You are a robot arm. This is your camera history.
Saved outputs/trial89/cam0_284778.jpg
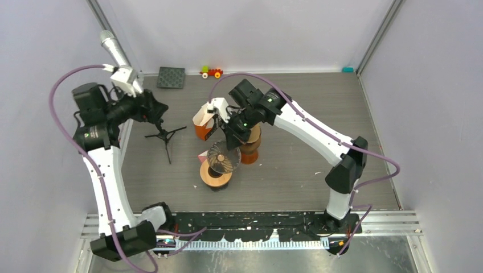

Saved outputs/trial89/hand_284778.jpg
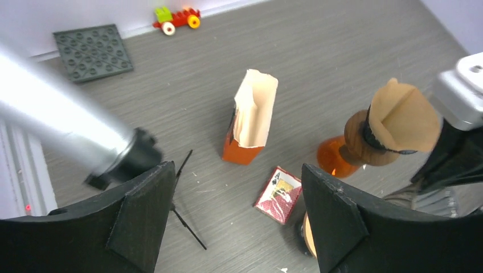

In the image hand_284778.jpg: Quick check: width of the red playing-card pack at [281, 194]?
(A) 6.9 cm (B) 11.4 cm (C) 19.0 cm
A
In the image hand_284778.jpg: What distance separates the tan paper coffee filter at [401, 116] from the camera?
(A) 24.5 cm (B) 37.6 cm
B
